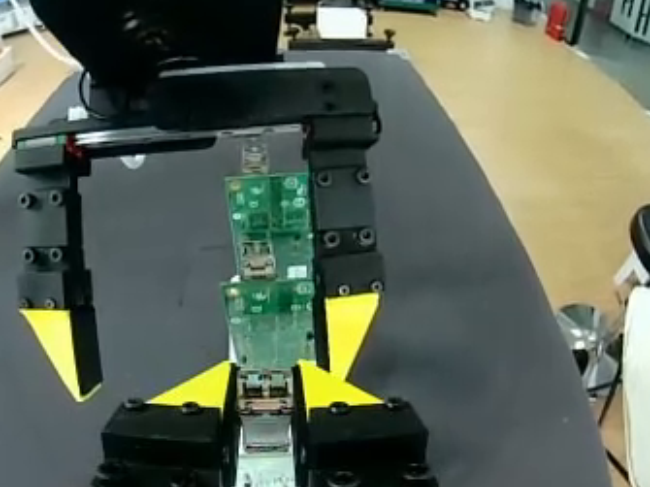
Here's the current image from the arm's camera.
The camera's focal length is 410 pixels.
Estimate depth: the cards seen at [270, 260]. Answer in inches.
7.0 inches.
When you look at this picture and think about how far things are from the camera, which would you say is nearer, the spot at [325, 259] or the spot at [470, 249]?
The spot at [325, 259].
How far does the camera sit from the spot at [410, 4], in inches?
128.7 inches.
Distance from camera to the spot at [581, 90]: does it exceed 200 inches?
No.
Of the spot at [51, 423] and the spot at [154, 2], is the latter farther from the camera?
No.
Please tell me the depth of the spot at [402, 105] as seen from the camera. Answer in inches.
23.2 inches.
